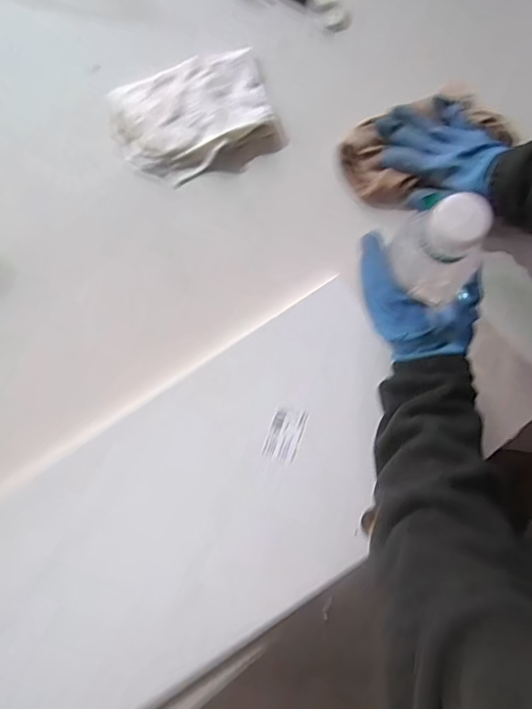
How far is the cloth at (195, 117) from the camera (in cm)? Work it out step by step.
Edge pixels: (120, 146), (267, 91)
Physical span ~ 20.1 cm
Span in pixels = sqrt((267 - 120)**2 + (146 - 91)**2) = 157 px
Focal length ~ 480 px
Depth = focal length * physical span / span in pixels = 480 * 20.1 / 157 = 61.5 cm
